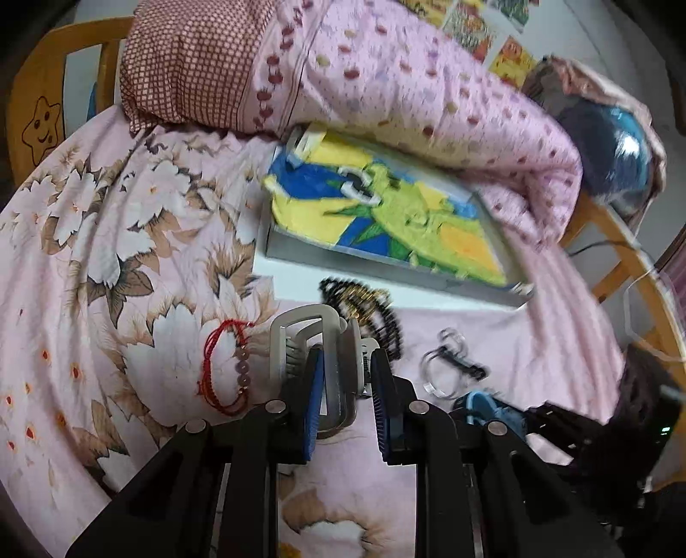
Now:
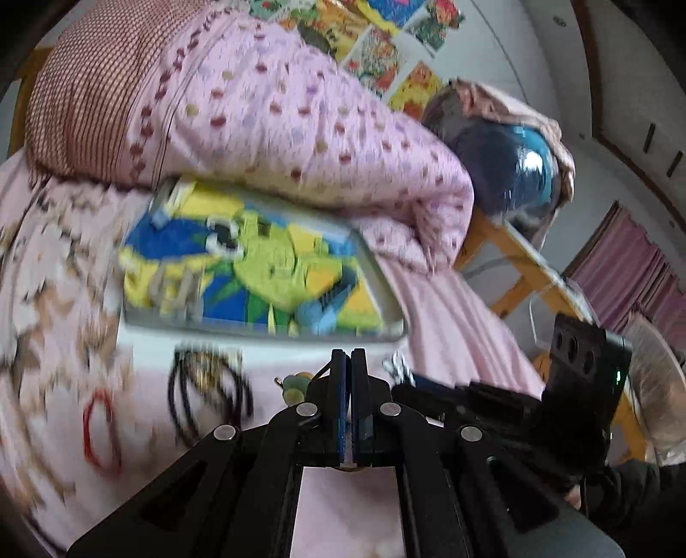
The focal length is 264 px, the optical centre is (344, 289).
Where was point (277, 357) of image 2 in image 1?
[421, 302]
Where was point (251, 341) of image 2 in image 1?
[398, 281]
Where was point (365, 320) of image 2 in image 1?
[493, 277]
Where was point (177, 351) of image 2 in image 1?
[323, 282]
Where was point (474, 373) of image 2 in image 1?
[578, 350]
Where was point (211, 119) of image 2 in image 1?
[344, 71]
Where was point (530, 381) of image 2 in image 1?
[618, 368]
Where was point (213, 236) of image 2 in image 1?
[349, 183]
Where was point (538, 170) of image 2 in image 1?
[634, 155]
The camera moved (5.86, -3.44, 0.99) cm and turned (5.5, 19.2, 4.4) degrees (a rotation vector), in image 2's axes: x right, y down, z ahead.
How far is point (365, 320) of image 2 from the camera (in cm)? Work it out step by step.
In image 1: (493, 277)
Lens distortion: too large to triangulate
Depth by eye ≈ 37.2 cm
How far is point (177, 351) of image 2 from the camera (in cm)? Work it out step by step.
In image 1: (323, 282)
Lens distortion: too large to triangulate
Depth by eye ≈ 19.3 cm
